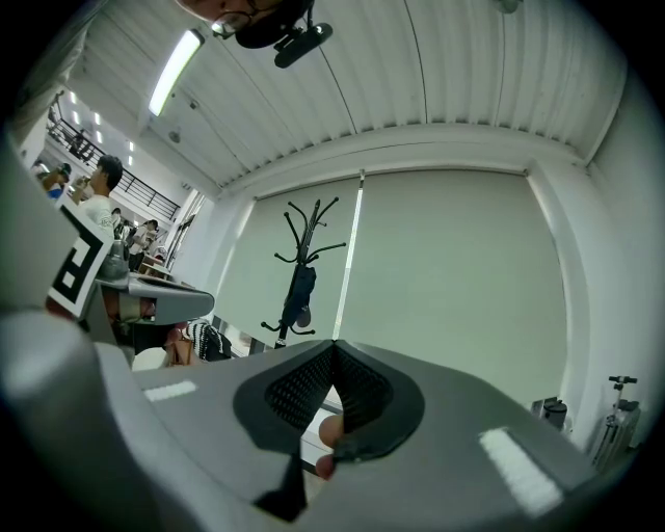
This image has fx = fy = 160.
please estimate depth for pixel column 474, row 262
Give it in feet. Format: JSON
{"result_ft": 2.6}

please estimate depth for pixel column 375, row 176
Give it in feet. Format: JSON
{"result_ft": 4.6}

please estimate depth for pixel column 310, row 157
Give it in feet. Format: JSON
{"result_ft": 5.1}

please estimate depth for pixel column 371, row 264
Give it in feet. Format: JSON
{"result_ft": 3.6}

please estimate depth for pixel column 420, row 138
Give it in feet. Format: JSON
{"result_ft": 3.5}

please estimate depth for pixel column 227, row 227
Give it in feet. Format: JSON
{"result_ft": 6.3}

